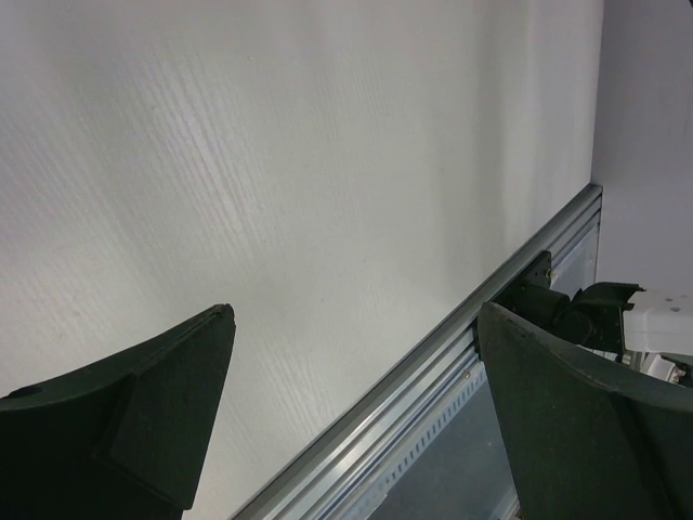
Depth to point (168, 209), please.
Answer:
24.4 centimeters
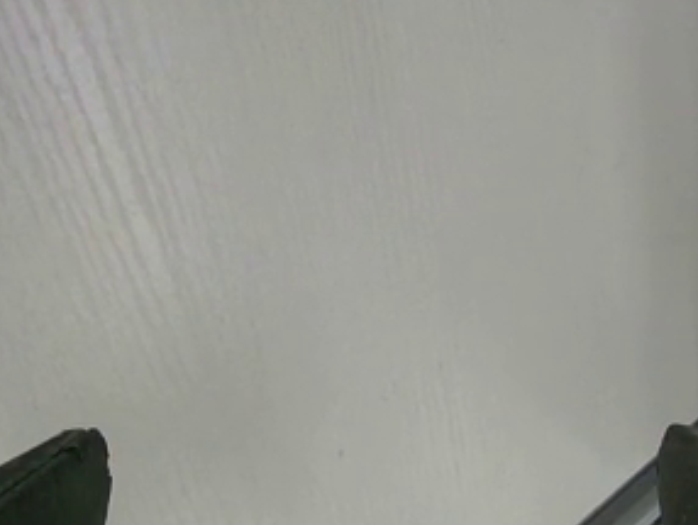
Depth to point (196, 28), please.
Answer:
27.0 centimeters
